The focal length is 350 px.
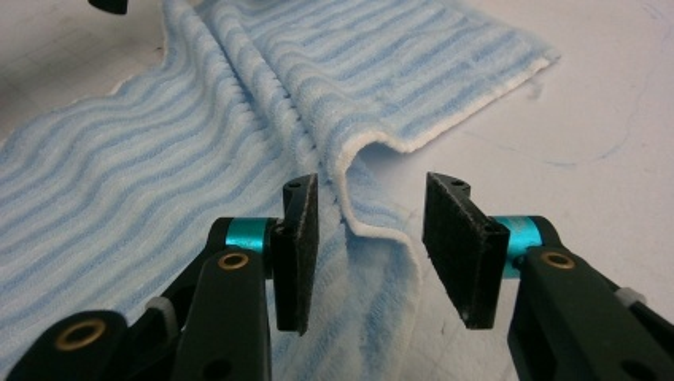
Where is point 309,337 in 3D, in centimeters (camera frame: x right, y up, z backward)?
(-0.9, -4.7, -10.9)

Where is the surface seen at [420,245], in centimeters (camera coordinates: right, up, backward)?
(3.3, -2.2, -13.6)

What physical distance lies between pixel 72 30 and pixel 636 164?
0.41 meters

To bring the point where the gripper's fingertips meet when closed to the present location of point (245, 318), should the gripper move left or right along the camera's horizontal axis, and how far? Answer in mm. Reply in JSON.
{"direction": "left", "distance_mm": 23}

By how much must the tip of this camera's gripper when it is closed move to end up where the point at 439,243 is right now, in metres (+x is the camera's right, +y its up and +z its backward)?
(0.019, -0.008, 0.019)

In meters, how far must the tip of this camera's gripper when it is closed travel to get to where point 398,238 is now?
0.02

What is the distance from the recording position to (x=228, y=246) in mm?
77

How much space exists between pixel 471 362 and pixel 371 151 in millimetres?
104

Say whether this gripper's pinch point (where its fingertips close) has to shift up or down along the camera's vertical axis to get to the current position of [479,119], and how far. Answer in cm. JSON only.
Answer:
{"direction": "up", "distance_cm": 4.4}

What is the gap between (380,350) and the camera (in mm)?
119

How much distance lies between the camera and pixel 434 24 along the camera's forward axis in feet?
0.80

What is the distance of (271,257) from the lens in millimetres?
76

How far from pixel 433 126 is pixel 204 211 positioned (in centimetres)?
12.5

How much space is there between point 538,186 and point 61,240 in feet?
0.74

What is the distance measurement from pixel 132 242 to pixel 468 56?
0.22 m

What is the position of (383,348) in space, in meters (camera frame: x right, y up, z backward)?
(0.017, -0.056, -0.121)

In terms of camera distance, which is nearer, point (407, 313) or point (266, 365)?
point (266, 365)

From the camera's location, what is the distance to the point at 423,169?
16.9 cm

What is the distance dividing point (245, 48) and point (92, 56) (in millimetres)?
148

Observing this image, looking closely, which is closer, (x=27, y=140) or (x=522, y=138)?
(x=522, y=138)

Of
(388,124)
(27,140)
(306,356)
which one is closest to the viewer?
(306,356)

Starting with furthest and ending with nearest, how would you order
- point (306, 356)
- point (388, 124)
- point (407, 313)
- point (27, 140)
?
point (27, 140) > point (388, 124) > point (407, 313) > point (306, 356)

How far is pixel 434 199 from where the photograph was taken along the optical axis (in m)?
0.10

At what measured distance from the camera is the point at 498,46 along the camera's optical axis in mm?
222

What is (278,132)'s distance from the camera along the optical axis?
0.577 feet

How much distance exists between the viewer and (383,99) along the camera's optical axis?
202mm

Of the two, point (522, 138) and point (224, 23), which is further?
point (224, 23)
